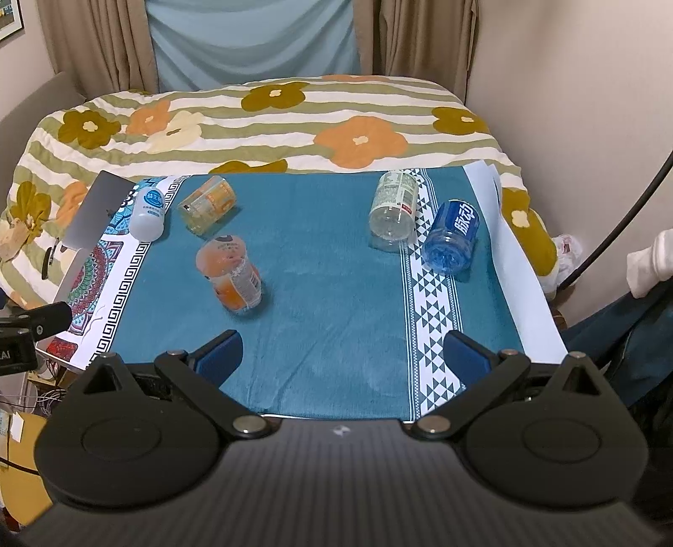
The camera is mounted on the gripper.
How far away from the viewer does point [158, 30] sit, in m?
approx. 1.137 m

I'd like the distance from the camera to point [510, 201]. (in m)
approx. 0.643 m

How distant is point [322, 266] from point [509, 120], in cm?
approx. 107.7 cm

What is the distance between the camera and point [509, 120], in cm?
approx. 102.7 cm

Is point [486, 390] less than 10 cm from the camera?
yes

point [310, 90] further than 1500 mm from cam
no

